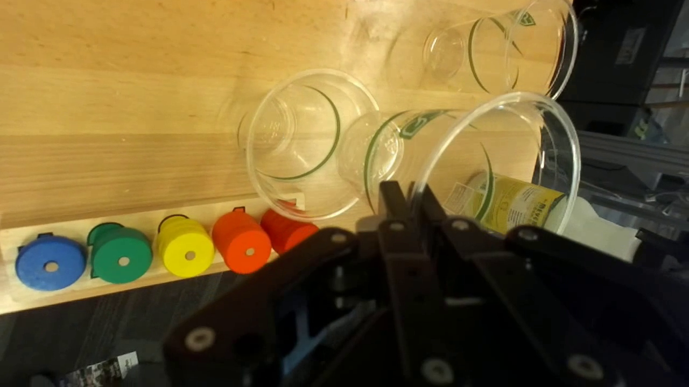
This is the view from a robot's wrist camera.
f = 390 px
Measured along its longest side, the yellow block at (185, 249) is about 2.0 inches.
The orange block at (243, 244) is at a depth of 11.6 inches.
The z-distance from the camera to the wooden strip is 10.7 inches.
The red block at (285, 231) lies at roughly 12.2 inches from the camera.
